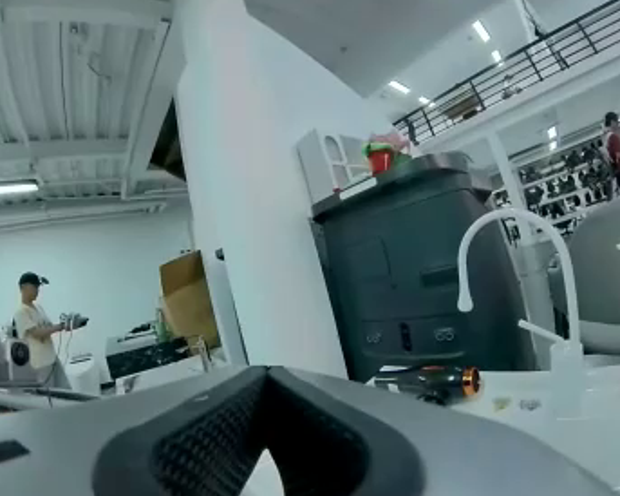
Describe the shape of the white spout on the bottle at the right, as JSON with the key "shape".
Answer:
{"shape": "curved hook"}
Distance of the spot at (x=434, y=384) from the lens?
Answer:
0.54 m.
how far behind pixel (x=239, y=22), depth-wise, is pixel (x=514, y=158)?
Answer:
3.51 m.
Judging by depth only, is pixel (x=470, y=230) nearer to the viewer than pixel (x=478, y=31)? (Y/N)
Answer:
Y.
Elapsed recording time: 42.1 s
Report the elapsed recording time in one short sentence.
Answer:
The elapsed recording time is 42.1 s.
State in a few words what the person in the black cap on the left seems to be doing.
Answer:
Holding and handling a device
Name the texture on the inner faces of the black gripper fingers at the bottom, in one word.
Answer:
Bumpy
